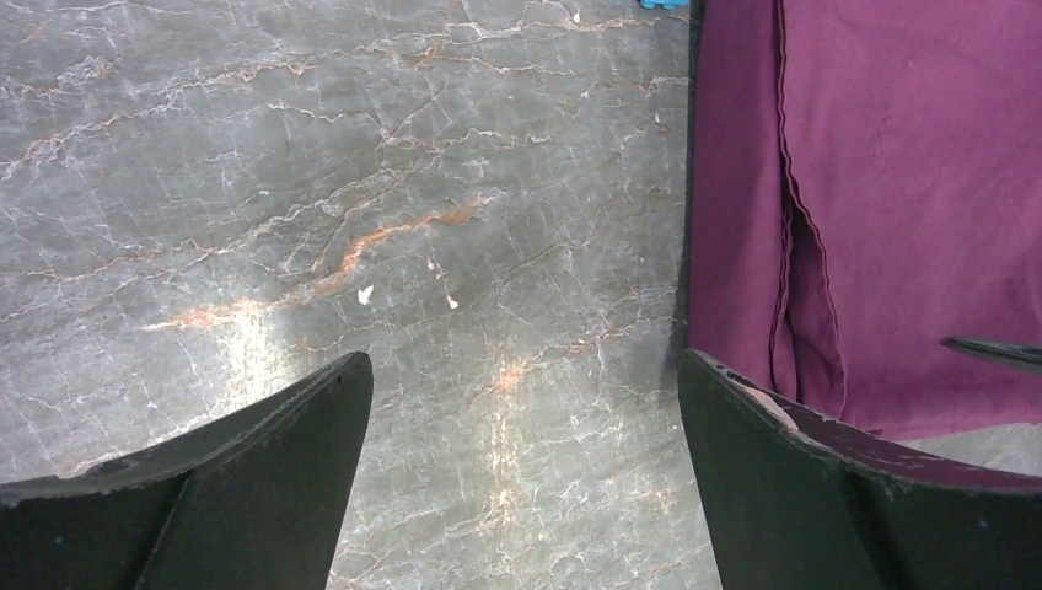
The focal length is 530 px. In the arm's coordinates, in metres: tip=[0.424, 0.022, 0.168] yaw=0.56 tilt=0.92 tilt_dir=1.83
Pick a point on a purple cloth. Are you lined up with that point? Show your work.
Purple cloth: at (866, 232)
Going straight down, the gripper lands at: (424, 325)
Offset right in the picture ≈ 0.278 m
Offset up in the picture ≈ 0.054 m
Picture right, in the arm's axes = (cos(yaw), sin(yaw)) = (cos(0.56), sin(0.56)) = (0.847, 0.531)
Picture up, in the arm's axes = (-sin(yaw), cos(yaw)) = (-0.531, 0.847)
Move = offset right · picture right + offset up · picture up = 0.278 · (0.847, 0.531) + 0.054 · (-0.531, 0.847) = (0.207, 0.193) m
New position = tip + move = (0.424, 0.022) + (0.207, 0.193) = (0.631, 0.215) m
Distance to move = √(0.207² + 0.193²) = 0.283 m
Lined up (within 0.02 m)? 0.283 ≥ 0.02, so no
